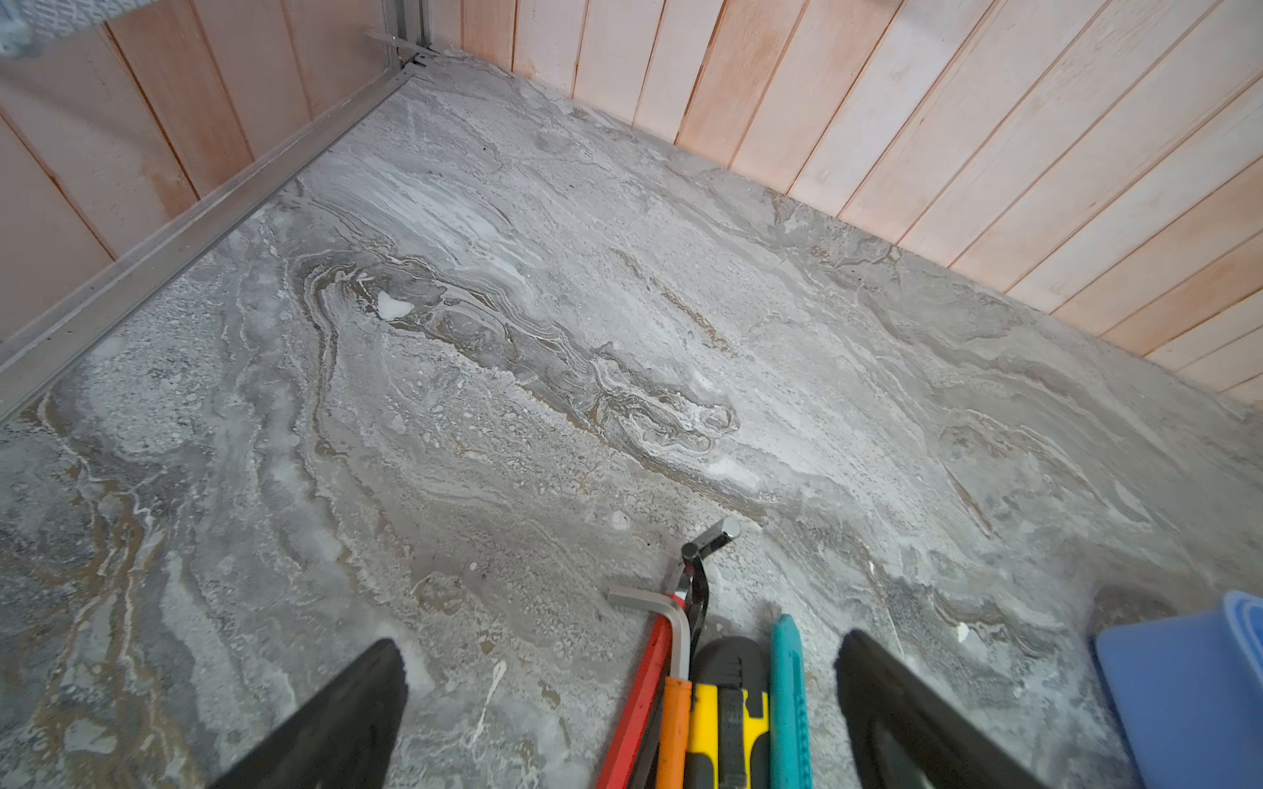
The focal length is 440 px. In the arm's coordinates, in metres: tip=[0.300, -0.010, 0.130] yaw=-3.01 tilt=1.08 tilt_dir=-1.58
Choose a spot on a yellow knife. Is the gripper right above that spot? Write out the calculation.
Yellow knife: at (727, 724)
Where the gripper would land: (542, 696)
Offset right in the image ≈ 0.080 m
Offset up in the image ≈ -0.011 m
Image right, in the arm's axes = (cos(yaw), sin(yaw)) = (cos(-3.01), sin(-3.01)) = (-0.991, -0.131)
Image up, in the arm's axes = (-sin(yaw), cos(yaw)) = (0.131, -0.991)
Move = offset right · image right + offset up · image up = 0.080 · (-0.991, -0.131) + (-0.011) · (0.131, -0.991) = (-0.081, 0.000) m
Target = tip + move = (0.300, -0.010) + (-0.081, 0.000) = (0.219, -0.010) m
Length of the move = √((-0.081)² + 0.000²) = 0.081 m
Lined up (within 0.02 m)? 0.081 ≥ 0.02, so no
